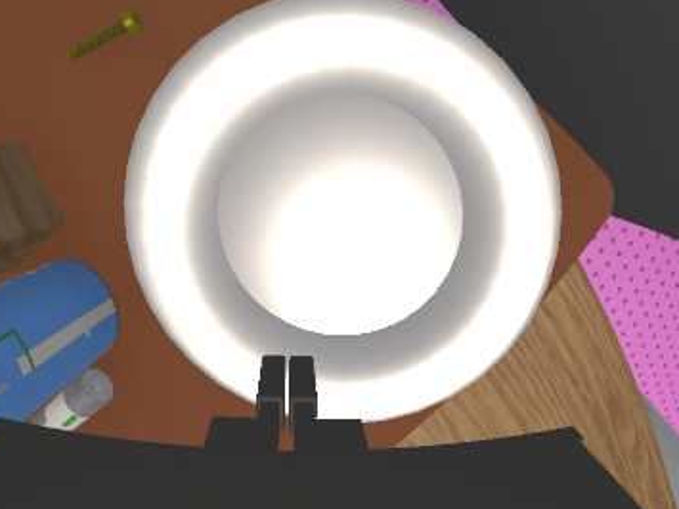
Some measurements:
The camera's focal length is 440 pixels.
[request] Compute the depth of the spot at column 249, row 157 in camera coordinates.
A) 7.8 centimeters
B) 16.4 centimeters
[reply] B
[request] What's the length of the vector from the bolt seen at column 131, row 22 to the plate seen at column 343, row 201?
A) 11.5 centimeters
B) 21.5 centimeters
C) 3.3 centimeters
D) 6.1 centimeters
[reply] A
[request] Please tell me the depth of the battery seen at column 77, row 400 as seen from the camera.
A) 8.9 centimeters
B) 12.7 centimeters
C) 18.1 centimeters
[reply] C
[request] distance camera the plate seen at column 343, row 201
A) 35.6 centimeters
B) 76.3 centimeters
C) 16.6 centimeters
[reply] C
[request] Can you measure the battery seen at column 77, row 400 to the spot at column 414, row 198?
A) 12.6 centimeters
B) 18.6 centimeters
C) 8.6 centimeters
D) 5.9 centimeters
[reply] B
